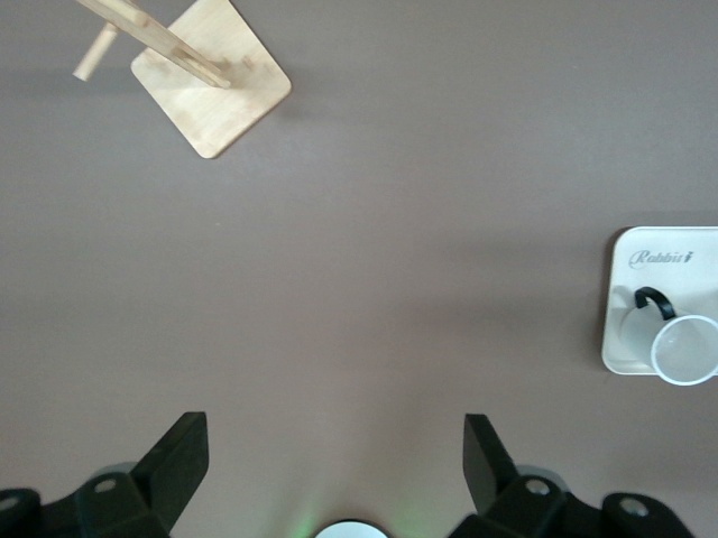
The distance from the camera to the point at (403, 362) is 65.8 cm.
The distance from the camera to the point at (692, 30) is 56.3 cm.
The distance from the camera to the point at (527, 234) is 61.9 cm.
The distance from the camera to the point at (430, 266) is 63.0 cm.
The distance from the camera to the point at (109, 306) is 65.5 cm.
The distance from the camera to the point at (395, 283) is 63.6 cm.
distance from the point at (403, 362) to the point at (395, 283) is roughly 12.4 cm
